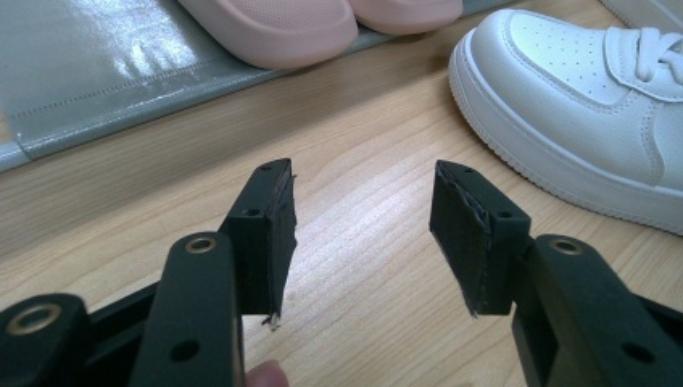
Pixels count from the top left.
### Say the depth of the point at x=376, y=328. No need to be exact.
about 156 millimeters

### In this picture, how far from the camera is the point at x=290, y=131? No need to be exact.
about 206 millimeters

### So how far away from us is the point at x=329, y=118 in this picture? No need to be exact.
about 218 millimeters

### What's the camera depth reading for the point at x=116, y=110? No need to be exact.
about 185 millimeters

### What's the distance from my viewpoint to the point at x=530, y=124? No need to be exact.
about 202 millimeters

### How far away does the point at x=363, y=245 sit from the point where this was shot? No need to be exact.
about 176 millimeters

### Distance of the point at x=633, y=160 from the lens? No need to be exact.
about 189 millimeters

